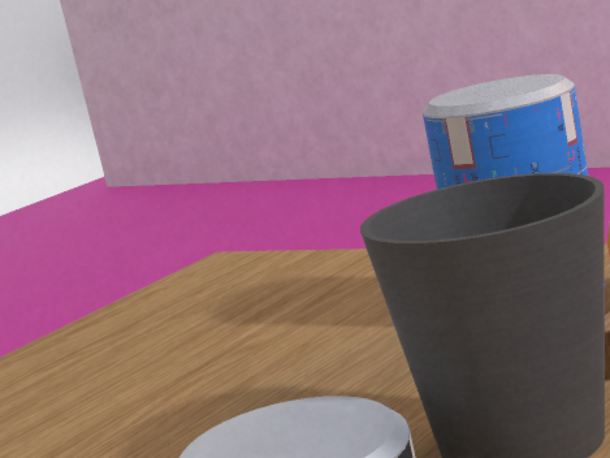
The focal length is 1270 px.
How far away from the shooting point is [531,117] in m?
0.584

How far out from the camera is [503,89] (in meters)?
0.614

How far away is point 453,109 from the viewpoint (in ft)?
1.950

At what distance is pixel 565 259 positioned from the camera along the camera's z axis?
0.427 metres

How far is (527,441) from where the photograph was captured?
0.445 meters

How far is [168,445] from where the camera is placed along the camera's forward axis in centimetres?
55.5

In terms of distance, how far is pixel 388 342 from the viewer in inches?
24.74

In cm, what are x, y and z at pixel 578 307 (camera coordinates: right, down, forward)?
(9.4, 2.7, 43.6)

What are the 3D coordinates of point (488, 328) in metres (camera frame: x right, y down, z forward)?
(0.062, 0.034, 0.430)

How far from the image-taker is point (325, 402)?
18.36 inches
